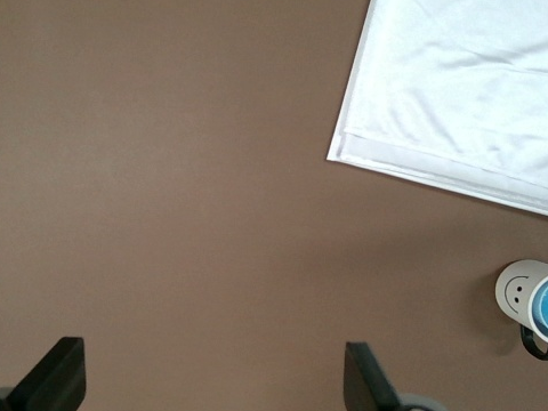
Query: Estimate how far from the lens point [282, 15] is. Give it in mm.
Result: 603
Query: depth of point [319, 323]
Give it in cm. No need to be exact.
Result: 64
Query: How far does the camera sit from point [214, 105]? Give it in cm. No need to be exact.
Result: 61
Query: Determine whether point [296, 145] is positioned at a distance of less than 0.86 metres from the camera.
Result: Yes
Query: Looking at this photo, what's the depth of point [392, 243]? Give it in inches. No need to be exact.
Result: 25
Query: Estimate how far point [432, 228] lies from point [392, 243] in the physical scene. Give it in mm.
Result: 59
